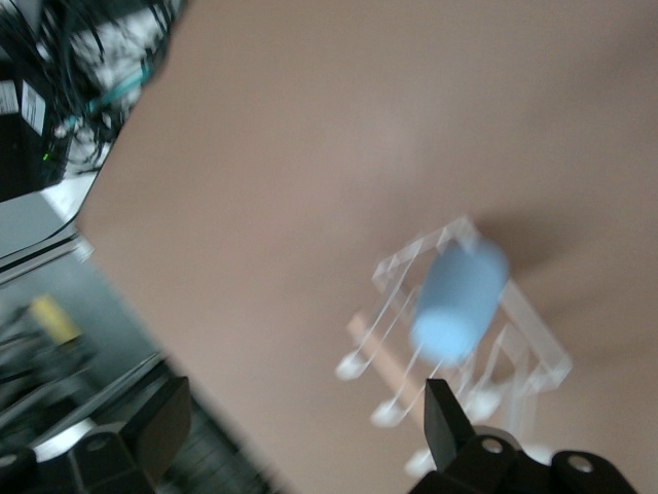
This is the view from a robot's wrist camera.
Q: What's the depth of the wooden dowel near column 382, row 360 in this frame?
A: 38.1 cm
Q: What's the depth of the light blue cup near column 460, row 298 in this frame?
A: 33.4 cm
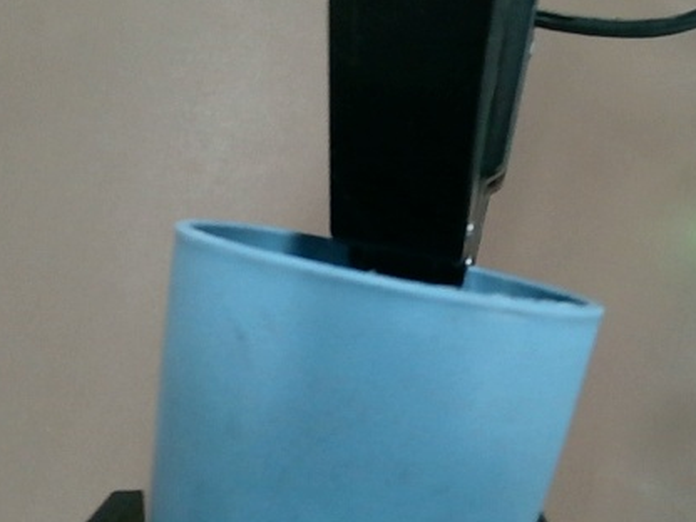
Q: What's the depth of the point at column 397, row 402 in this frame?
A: 8.5 cm
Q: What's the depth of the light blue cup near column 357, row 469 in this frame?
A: 8.7 cm
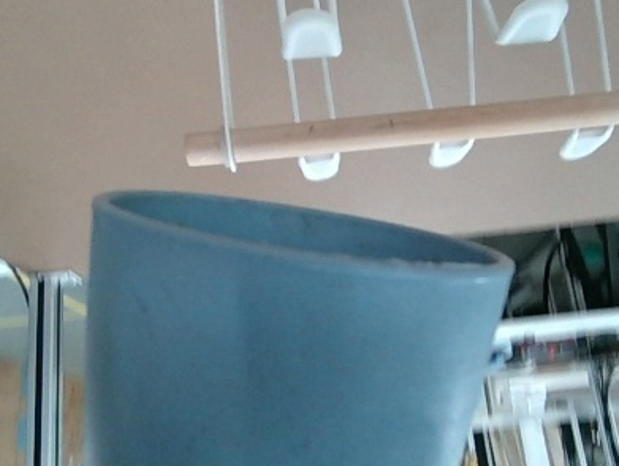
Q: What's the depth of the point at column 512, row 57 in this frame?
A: 51.6 cm
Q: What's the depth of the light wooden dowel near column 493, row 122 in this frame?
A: 25.1 cm
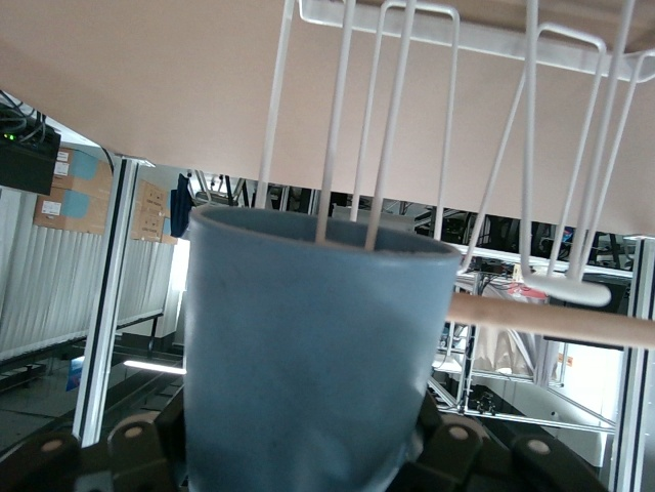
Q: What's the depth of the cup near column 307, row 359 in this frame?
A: 9.3 cm
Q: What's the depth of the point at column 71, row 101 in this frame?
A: 52.0 cm
